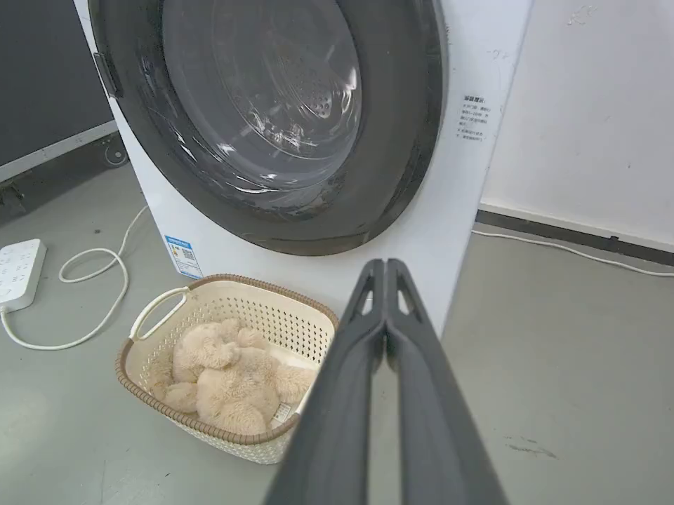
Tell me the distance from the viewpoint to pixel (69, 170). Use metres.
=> 1.344 m
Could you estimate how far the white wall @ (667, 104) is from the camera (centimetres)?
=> 63.9 cm
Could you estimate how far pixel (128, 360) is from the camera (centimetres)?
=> 52.8 cm
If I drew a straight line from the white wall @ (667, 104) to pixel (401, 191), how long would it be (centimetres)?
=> 72.7 cm
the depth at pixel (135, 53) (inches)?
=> 19.2 in
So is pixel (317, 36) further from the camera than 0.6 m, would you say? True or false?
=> false
